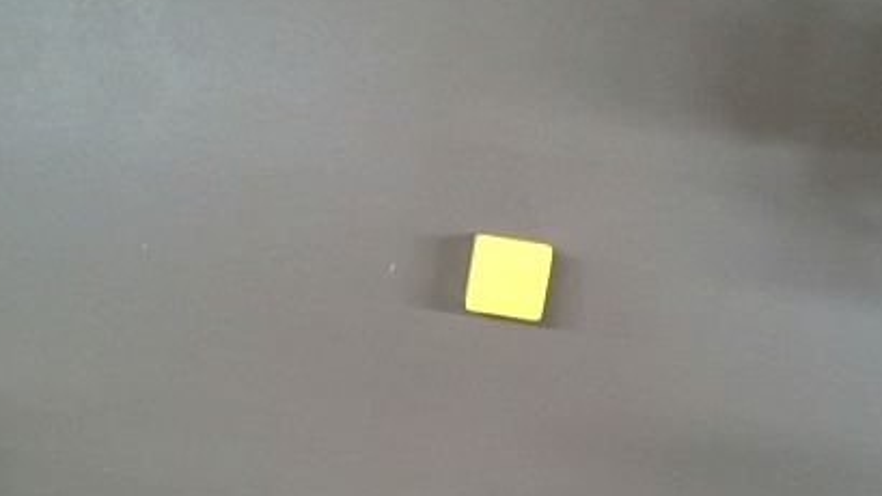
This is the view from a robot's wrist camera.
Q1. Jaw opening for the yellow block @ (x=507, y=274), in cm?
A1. 4.8 centimeters

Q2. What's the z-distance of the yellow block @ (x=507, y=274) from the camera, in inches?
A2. 21.1 inches

